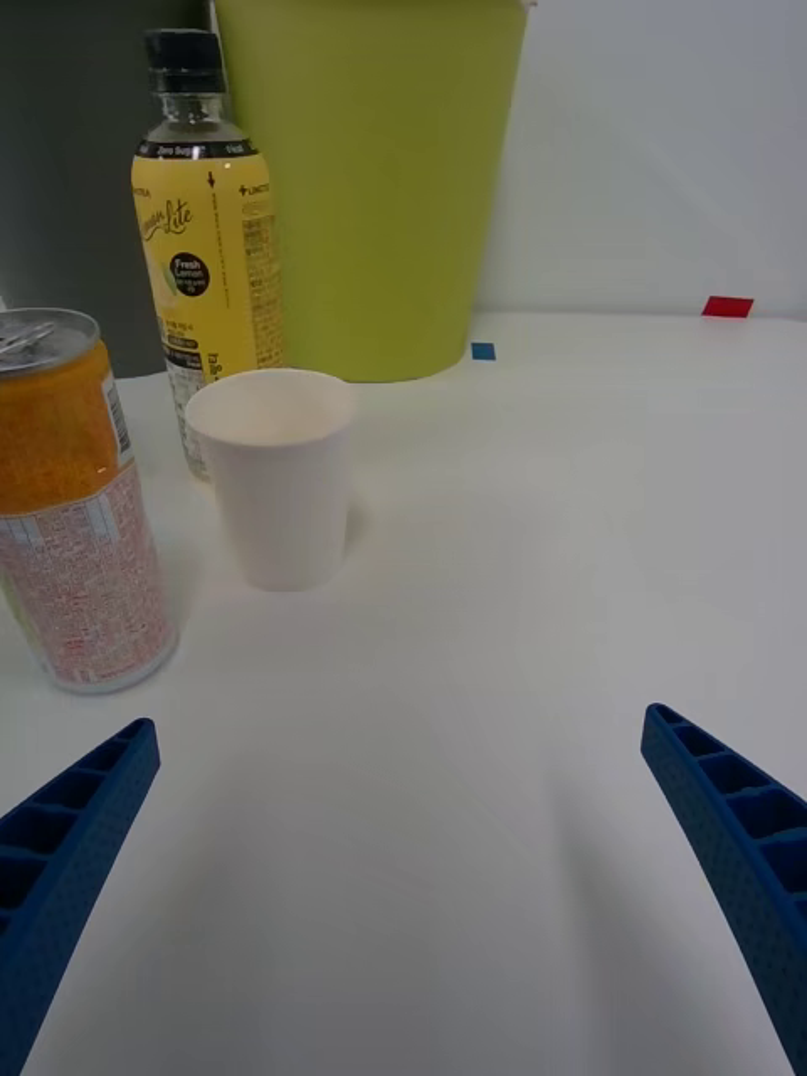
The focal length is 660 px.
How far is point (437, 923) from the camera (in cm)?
19.1
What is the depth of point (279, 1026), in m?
0.171
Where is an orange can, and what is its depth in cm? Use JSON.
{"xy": [73, 505], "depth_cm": 20.5}
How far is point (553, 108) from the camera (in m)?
0.526
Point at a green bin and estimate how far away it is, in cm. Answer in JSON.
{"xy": [372, 177], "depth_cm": 39.3}
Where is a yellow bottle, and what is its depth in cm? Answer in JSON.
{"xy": [205, 236], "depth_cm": 29.0}
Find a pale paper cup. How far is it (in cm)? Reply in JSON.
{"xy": [273, 476], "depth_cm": 25.5}
